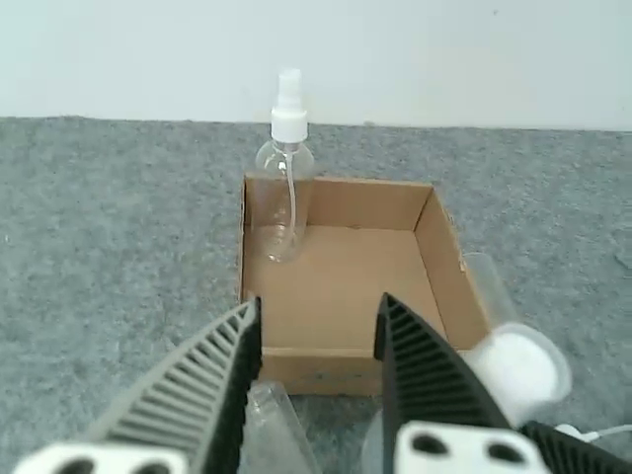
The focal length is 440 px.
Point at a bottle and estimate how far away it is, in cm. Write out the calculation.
Position in the image: (283, 163)
Edges: (256, 160), (313, 169)
Apparent size = √((313 - 256)² + (169 - 160)²) = 58 px
True size ≈ 3.9 cm
Depth = focal length · true size / apparent size = 440 · 3.9 / 58 = 29.6 cm
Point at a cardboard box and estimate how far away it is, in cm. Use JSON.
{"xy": [378, 236], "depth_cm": 38.7}
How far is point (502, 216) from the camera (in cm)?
43.1
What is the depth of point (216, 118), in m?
0.474
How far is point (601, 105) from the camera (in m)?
0.576
